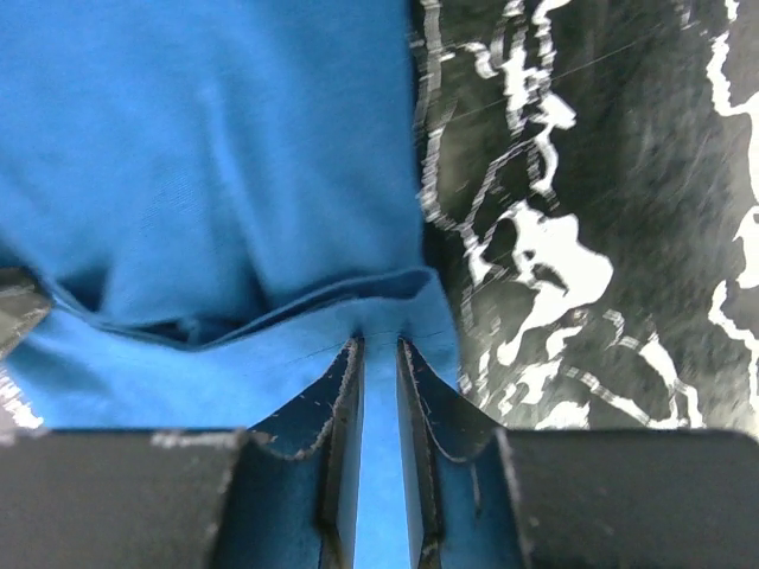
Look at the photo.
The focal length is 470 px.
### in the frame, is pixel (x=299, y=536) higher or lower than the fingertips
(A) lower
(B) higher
A

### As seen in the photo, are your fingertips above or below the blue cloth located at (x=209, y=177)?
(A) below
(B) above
A

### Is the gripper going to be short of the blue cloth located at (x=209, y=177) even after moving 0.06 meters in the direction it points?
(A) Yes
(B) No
B

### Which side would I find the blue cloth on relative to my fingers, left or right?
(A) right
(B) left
B

